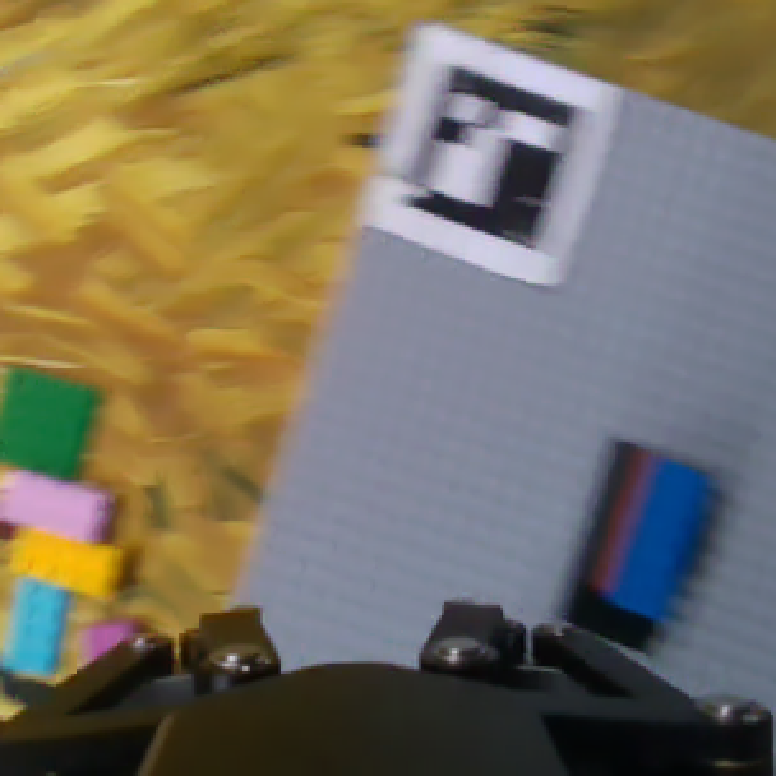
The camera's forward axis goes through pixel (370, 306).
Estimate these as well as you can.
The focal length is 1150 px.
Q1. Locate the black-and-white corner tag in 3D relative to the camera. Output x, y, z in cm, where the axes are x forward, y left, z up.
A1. (38.4, -4.2, 5.3)

